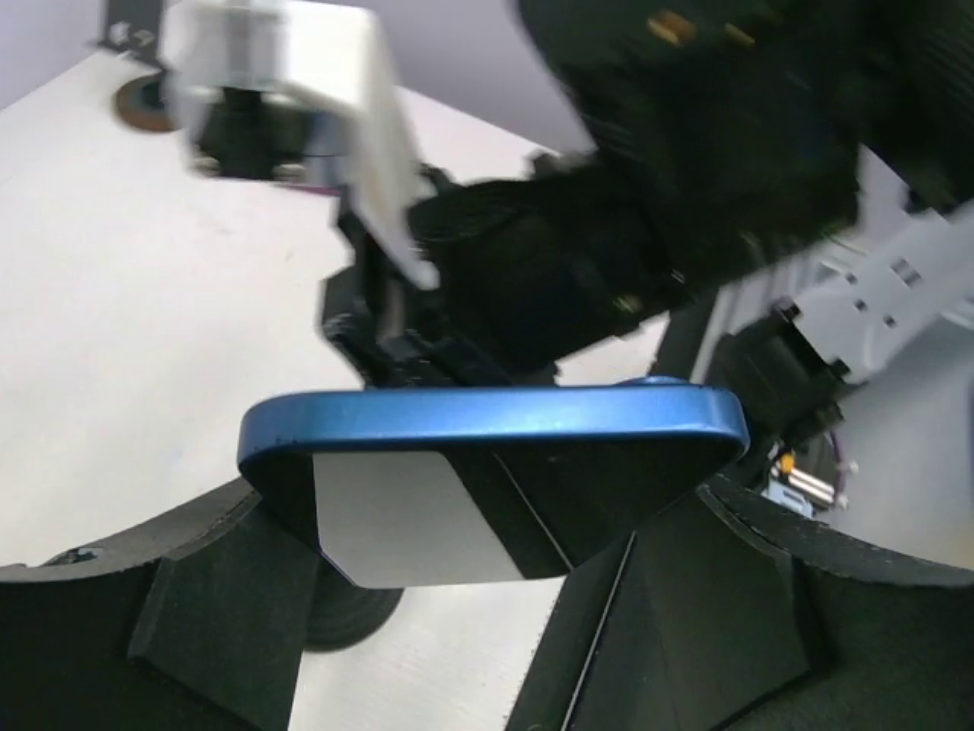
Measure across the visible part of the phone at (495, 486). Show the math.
True span ≈ 7.1 cm
Edges: (258, 492), (701, 481)
Span in pixels = √((701 − 258)² + (492 − 481)²) = 443 px
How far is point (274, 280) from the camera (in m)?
0.536
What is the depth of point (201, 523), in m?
0.089
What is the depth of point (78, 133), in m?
0.596
